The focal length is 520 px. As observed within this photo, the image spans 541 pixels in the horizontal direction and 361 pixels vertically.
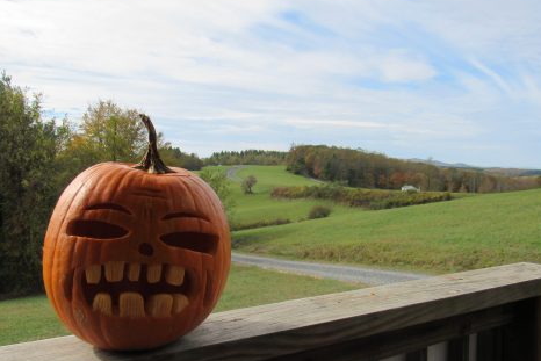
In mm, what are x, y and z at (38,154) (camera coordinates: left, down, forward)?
(7642, -841, 16958)

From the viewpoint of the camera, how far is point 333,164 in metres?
39.8

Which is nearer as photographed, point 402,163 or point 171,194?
point 171,194

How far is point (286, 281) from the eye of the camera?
14208 mm

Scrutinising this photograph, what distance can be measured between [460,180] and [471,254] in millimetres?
23893

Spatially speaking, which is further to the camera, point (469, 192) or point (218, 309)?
point (469, 192)

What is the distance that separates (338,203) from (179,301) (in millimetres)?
37590

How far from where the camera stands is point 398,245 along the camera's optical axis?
62.4 ft

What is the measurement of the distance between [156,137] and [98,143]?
8.65m

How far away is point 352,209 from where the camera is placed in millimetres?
36747

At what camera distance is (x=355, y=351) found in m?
1.17

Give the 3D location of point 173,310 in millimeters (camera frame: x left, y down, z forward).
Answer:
(168, 225, 890)

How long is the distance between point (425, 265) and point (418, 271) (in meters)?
0.58

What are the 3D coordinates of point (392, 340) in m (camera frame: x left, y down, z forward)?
(-0.30, 0.39, 1.26)

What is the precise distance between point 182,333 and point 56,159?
17513mm

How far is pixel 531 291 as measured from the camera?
1510mm

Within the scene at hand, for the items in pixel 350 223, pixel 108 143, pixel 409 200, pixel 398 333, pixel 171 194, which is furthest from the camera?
pixel 409 200

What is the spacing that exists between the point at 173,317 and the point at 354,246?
19416 mm

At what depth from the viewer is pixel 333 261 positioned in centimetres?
1906

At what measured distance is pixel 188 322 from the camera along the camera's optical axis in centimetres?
92

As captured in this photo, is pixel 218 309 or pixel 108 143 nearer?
pixel 108 143

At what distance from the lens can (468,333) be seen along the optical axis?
56.4 inches

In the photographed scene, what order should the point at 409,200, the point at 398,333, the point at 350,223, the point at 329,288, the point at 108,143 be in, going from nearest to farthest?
1. the point at 398,333
2. the point at 108,143
3. the point at 329,288
4. the point at 350,223
5. the point at 409,200
